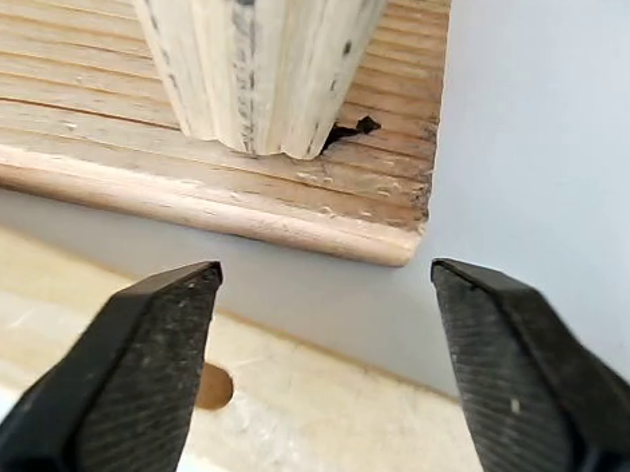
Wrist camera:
- the spot at (x=115, y=226) range from camera: 5.3 inches
- the spot at (x=315, y=392) range from camera: 4.3 inches
- the spot at (x=179, y=96) range from camera: 4.1 inches
